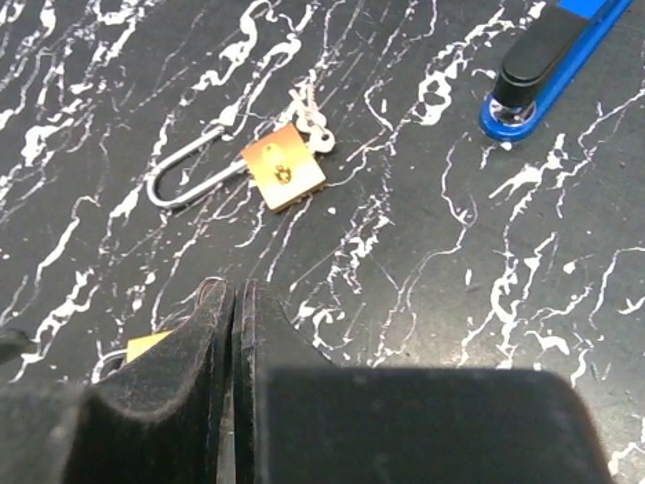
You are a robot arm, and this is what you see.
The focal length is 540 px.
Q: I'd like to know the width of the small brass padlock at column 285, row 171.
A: I'd say 4.5 cm.
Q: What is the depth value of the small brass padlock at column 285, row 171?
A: Its depth is about 39.1 cm.
